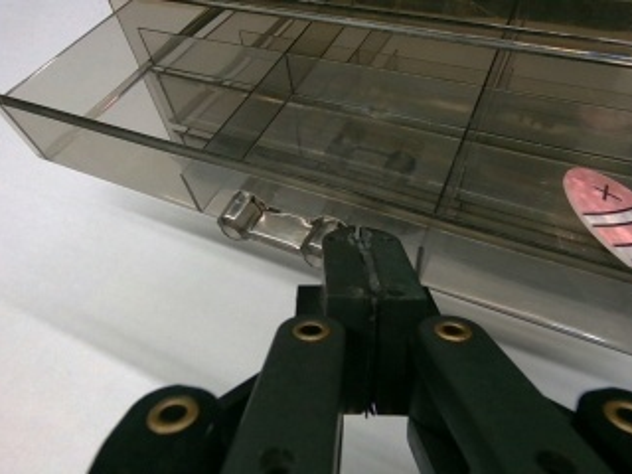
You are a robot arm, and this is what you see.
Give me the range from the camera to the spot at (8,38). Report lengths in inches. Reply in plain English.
The spot at (8,38) sits about 15.6 inches away.

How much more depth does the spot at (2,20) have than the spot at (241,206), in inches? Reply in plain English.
12.1 inches more distance.

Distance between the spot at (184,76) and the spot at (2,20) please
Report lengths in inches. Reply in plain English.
Around 14.4 inches, point to point.

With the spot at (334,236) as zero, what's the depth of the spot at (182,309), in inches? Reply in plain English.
Around 4.0 inches deeper.

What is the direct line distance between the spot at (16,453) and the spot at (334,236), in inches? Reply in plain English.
Close to 6.3 inches.

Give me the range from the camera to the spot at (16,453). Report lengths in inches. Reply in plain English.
The depth is 6.5 inches.

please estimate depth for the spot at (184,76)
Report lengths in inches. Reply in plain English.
I'd say 7.6 inches.

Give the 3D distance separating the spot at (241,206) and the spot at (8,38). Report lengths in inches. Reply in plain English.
Estimated: 16.7 inches.

